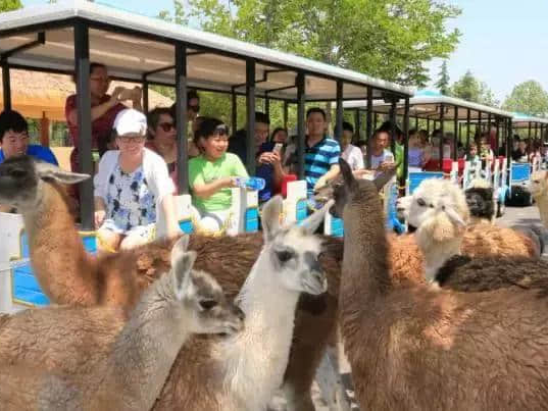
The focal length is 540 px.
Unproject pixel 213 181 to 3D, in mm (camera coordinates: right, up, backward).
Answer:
(-529, 215, -4735)

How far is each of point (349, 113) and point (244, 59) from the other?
1751 cm

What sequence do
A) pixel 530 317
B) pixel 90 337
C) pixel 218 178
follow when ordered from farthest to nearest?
1. pixel 218 178
2. pixel 90 337
3. pixel 530 317

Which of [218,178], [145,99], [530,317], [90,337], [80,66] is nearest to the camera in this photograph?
[530,317]

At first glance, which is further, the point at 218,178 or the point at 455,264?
the point at 218,178

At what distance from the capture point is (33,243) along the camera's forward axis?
331 cm

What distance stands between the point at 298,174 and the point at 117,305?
337cm

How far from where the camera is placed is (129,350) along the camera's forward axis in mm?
2563

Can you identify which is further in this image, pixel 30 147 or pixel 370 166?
pixel 370 166

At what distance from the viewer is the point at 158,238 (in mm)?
3677

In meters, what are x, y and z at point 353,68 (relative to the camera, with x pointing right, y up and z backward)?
(3.10, 5.32, -20.94)

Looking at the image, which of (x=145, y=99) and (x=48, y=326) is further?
(x=145, y=99)

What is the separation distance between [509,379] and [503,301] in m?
0.45

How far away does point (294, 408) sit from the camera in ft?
12.1

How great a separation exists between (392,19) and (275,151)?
15991 mm

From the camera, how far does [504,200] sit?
16.3 m

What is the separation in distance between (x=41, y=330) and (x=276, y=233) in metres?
1.38

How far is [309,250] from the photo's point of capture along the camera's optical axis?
2989mm

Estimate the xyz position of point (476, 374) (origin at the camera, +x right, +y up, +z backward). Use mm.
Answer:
(916, -768, -2434)

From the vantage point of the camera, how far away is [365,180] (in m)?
3.47

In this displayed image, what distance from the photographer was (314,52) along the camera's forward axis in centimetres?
2014

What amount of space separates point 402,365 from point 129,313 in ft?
5.17

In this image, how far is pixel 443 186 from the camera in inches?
191
